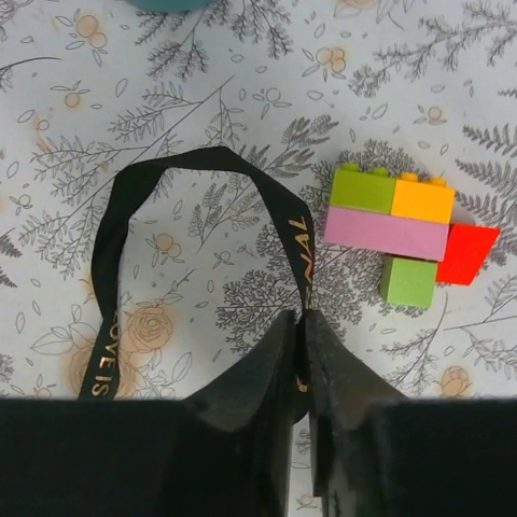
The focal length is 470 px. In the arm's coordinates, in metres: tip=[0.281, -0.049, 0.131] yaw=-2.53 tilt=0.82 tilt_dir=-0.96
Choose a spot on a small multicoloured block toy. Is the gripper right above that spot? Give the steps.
Small multicoloured block toy: at (391, 226)
Where the gripper would land: (302, 283)
Gap right in the image ≈ 0.046 m
Gap up in the image ≈ 0.032 m
Image right, in the arm's axes = (cos(yaw), sin(yaw)) = (cos(-2.53), sin(-2.53)) = (-0.819, -0.574)
Image up, in the arm's axes = (-sin(yaw), cos(yaw)) = (0.574, -0.819)
Move = gap right * image right + gap up * image up = 0.046 * (-0.819, -0.574) + 0.032 * (0.574, -0.819) = (-0.019, -0.053) m
New position = tip + move = (0.281, -0.049) + (-0.019, -0.053) = (0.262, -0.102) m
Length of the move = sqrt((-0.019)^2 + (-0.053)^2) = 0.056 m
Lined up (within 0.02 m)? 0.056 >= 0.02, so no
